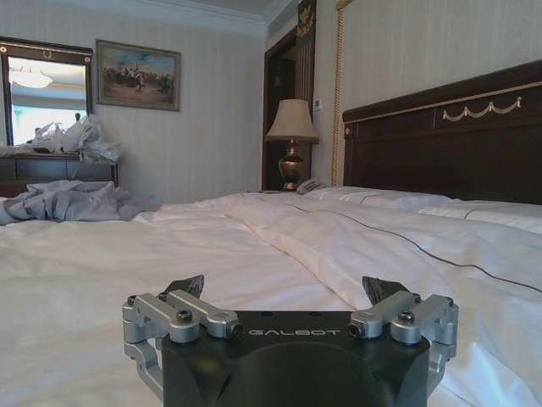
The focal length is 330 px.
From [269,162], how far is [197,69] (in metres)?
1.259

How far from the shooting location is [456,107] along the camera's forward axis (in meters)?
1.478

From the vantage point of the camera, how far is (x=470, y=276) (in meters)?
0.443

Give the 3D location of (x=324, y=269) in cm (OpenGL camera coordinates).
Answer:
(9.1, -10.0, -51.6)

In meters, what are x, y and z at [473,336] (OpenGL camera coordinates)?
(0.200, -0.126, -0.316)

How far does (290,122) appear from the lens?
249.0 cm

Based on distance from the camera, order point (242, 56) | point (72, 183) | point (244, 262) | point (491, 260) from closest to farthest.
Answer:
point (491, 260) → point (244, 262) → point (72, 183) → point (242, 56)

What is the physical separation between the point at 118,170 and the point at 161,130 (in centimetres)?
59.5

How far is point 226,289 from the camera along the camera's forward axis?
18.96 inches

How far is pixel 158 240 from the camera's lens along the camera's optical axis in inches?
30.33

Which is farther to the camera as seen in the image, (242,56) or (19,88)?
(242,56)

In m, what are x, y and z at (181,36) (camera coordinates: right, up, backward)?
(-0.886, 1.763, -3.441)

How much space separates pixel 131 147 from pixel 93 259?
3.011 m

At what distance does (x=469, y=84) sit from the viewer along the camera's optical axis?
4.613ft

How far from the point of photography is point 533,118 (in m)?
1.191

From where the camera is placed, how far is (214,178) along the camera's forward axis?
3719 mm

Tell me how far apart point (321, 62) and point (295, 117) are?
56.0 cm

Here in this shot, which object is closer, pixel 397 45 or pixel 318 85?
pixel 397 45

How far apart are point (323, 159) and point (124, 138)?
203.8 centimetres

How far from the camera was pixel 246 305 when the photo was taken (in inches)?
17.10

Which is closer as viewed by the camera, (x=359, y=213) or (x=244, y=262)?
(x=244, y=262)

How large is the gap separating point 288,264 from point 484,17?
4.926 ft

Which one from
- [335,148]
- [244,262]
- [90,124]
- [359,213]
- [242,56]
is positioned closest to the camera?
[244,262]
